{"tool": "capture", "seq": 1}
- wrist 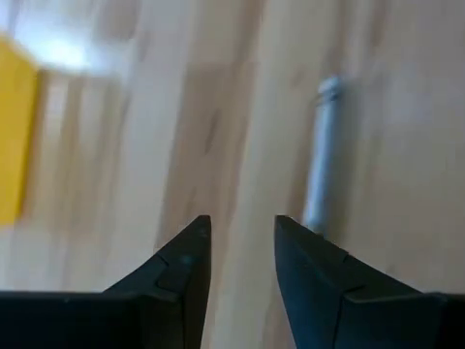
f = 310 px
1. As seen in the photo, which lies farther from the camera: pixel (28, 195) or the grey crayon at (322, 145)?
pixel (28, 195)
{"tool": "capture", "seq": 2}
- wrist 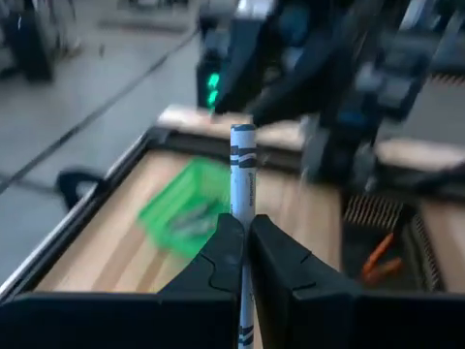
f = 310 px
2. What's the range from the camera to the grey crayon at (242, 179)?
9.7 centimeters
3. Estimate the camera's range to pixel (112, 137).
230.3 centimeters
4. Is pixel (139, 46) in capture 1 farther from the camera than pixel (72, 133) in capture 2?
no
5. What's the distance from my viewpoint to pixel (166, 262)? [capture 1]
6.8 centimeters
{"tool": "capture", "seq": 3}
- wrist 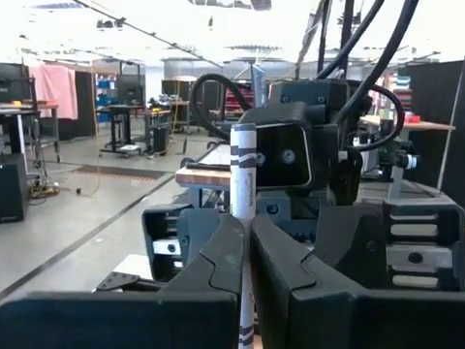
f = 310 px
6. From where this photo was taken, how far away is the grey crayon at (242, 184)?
9.9 centimeters
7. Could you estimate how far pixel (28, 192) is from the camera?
352.2 centimeters
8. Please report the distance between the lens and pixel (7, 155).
310.5 centimeters
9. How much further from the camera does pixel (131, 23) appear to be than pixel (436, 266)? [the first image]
7.7 centimeters
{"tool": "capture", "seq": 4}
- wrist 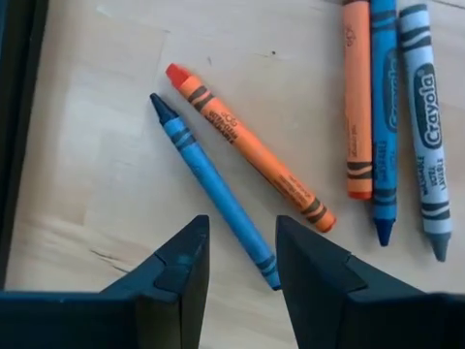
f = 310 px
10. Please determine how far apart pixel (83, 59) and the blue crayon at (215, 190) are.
7.5 centimeters
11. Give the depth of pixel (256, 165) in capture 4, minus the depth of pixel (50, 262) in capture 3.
-218.4 centimeters
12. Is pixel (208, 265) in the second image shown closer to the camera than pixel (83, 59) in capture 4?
yes
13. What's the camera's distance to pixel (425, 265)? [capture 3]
16.1 centimeters
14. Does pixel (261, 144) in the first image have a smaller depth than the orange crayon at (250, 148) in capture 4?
no
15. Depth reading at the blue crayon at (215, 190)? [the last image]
12.0 centimeters
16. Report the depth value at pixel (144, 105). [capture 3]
565.1 centimeters
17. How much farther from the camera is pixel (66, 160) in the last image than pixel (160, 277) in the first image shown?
7.0 centimeters
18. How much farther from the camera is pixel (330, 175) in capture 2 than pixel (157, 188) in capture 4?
42.3 centimeters
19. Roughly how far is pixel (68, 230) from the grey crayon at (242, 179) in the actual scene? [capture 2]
43.2 centimeters
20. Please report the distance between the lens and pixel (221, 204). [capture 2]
50.8 centimeters
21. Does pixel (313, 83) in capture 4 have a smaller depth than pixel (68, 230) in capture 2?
yes
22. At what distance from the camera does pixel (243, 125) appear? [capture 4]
11.8 centimeters
